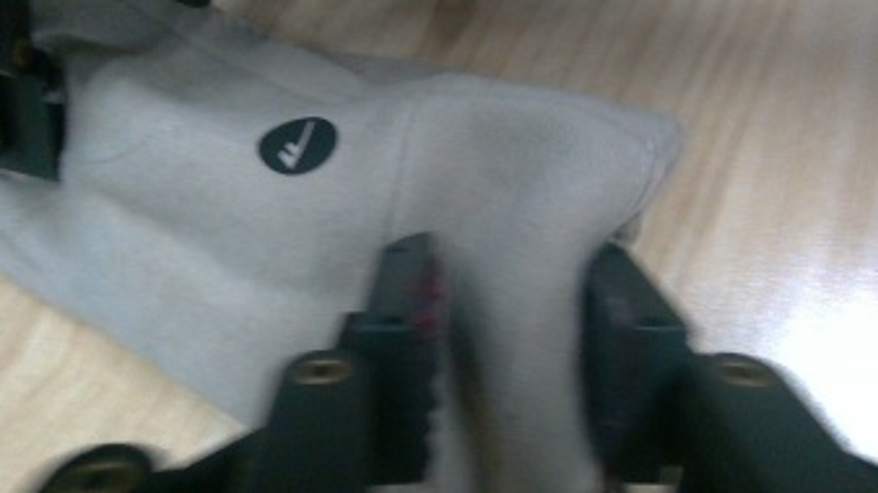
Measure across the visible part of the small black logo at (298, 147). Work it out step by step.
Actual size ≈ 1.7 cm
Edges: (267, 163), (334, 129)
Size in pixels = sqrt((334 - 267)^2 + (163 - 129)^2) = 75 px
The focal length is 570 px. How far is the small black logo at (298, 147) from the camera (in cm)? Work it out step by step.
Depth = focal length * actual size / size in pixels = 570 * 1.7 / 75 = 12.9 cm
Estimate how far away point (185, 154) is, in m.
0.132
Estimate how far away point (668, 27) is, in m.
0.130
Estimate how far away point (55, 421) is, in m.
0.133
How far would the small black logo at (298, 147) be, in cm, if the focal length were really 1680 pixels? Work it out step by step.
Depth = focal length * actual size / size in pixels = 1680 * 1.7 / 75 = 38.1 cm
